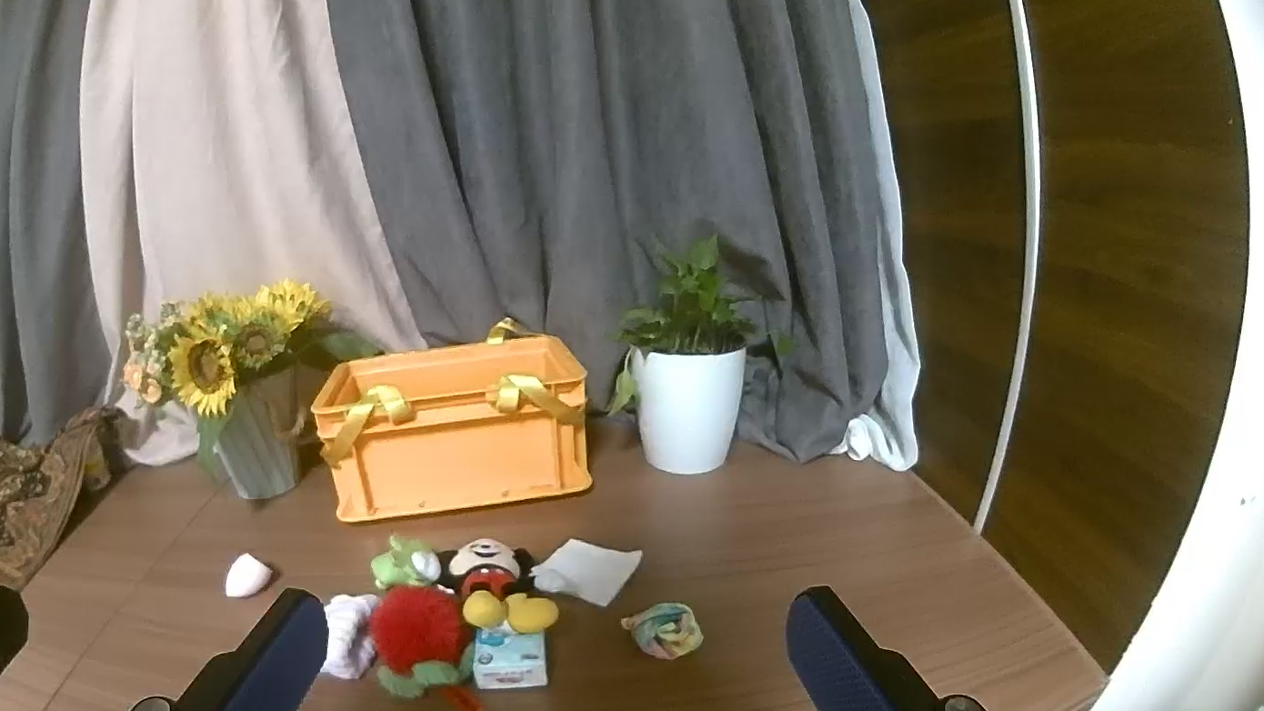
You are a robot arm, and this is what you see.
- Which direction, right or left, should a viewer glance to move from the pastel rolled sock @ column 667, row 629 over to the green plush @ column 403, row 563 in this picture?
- left
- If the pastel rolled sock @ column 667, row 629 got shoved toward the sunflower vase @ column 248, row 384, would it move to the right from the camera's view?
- no
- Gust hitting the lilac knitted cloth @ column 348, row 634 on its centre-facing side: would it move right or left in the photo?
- left
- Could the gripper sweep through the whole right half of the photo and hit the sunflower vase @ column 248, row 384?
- no
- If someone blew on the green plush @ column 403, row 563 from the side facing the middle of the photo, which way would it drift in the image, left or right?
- left
